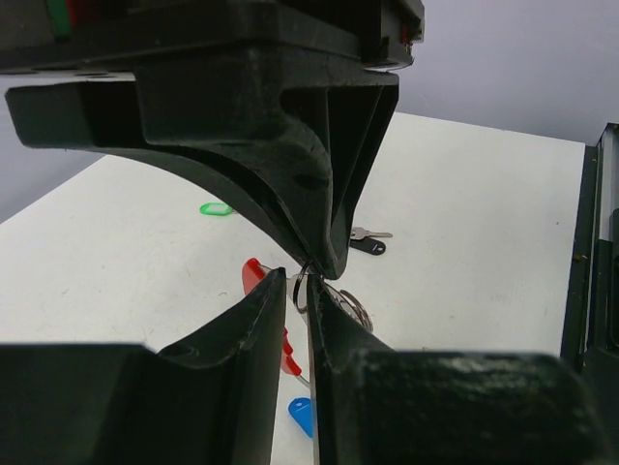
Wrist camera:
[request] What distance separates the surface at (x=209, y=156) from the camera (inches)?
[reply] 3.6 in.
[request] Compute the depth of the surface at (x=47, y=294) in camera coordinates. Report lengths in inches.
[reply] 17.3 in.
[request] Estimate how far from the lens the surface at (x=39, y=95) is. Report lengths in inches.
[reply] 2.5 in.
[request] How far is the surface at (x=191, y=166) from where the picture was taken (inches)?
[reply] 3.6 in.
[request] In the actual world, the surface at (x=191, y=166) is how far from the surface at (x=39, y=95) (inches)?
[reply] 1.3 in.
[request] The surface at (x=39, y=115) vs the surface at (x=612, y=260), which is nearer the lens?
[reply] The surface at (x=39, y=115).
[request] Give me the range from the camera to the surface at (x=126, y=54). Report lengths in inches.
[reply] 2.1 in.
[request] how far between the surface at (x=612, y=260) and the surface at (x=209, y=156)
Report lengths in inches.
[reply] 18.1 in.
